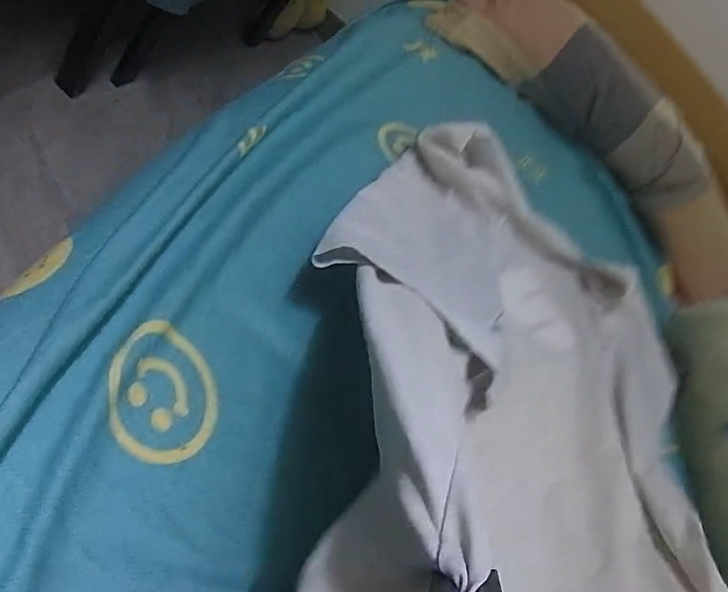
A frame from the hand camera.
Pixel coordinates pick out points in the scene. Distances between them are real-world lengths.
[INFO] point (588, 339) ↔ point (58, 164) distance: 82.7 centimeters
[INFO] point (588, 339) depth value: 64.1 centimeters
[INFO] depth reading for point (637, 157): 93.8 centimeters
